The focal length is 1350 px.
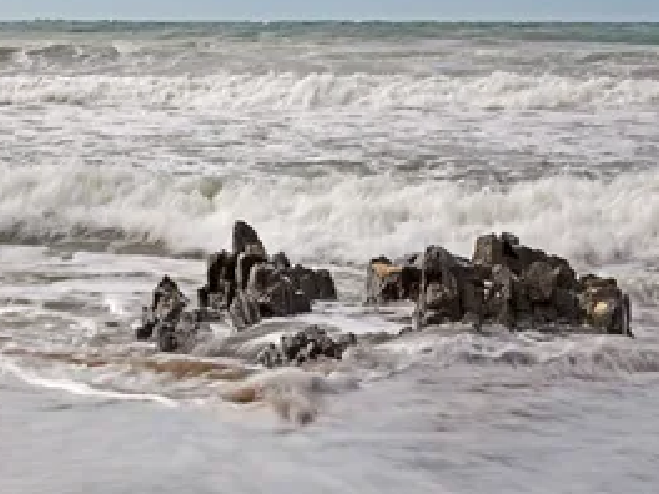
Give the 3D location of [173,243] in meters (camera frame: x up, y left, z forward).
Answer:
(0.03, 1.08, 9.31)

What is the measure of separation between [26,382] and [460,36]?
3708cm

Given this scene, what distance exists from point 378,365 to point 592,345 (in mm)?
995

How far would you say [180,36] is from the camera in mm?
41344

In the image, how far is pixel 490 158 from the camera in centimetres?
1272

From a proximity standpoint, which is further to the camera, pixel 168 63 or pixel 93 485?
pixel 168 63

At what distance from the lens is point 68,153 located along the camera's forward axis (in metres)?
13.2

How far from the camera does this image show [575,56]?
30388 mm

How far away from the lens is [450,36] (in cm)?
4129

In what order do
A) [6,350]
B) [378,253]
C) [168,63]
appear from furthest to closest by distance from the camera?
[168,63]
[378,253]
[6,350]

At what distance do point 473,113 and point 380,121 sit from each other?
1727 mm

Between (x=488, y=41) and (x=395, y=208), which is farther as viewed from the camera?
(x=488, y=41)

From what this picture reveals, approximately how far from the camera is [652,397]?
17.2ft

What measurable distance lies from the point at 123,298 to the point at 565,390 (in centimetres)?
278

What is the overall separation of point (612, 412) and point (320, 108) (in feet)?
47.8

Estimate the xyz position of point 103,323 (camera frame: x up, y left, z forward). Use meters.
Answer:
(-0.37, 1.10, 6.54)

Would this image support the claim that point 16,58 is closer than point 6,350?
No

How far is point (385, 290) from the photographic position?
23.2 feet

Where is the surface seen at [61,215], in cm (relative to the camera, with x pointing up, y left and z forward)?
(23, 196, 977)

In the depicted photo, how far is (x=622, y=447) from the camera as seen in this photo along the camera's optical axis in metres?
4.51

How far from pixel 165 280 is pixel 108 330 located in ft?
1.27

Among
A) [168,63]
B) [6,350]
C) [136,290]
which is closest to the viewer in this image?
[6,350]

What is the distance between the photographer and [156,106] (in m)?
19.8
